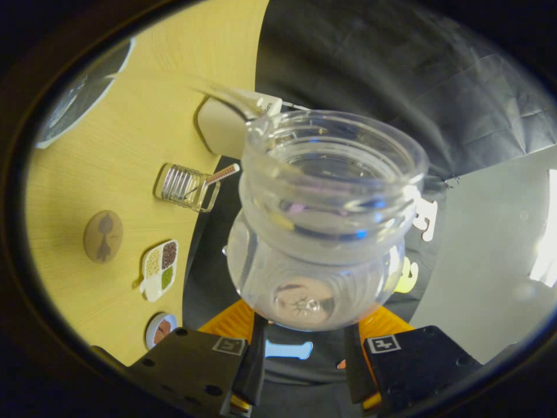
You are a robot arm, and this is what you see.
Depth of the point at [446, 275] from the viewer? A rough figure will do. 818 millimeters.
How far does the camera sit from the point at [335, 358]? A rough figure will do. 636 millimeters.
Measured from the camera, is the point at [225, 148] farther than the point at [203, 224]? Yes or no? No.
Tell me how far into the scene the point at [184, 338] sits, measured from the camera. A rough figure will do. 59 millimeters.
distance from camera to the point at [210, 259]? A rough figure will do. 694 millimeters.
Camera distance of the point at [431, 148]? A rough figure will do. 873 millimeters.
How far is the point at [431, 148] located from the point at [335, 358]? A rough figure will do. 1535 millimeters.
